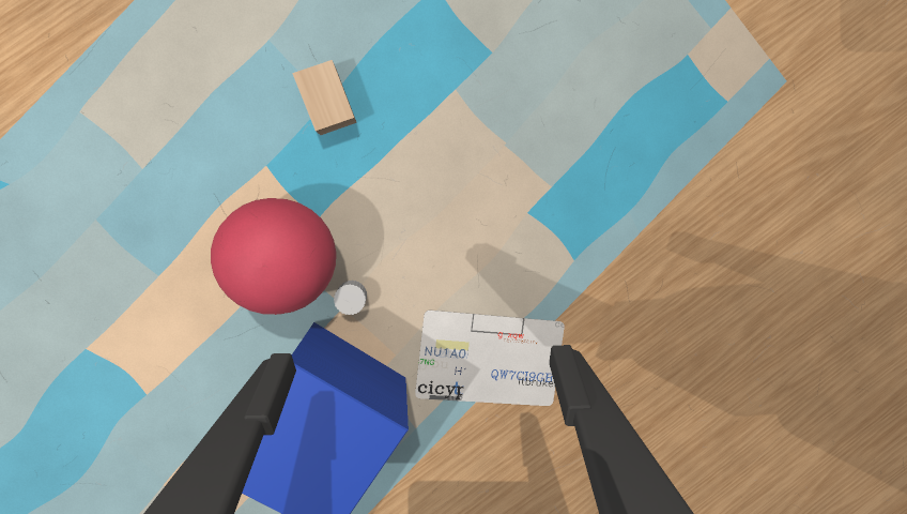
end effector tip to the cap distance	110mm
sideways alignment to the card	right 32mm
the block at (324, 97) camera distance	224mm
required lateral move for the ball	left
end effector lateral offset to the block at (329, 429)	left 44mm
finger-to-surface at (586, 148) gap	176mm
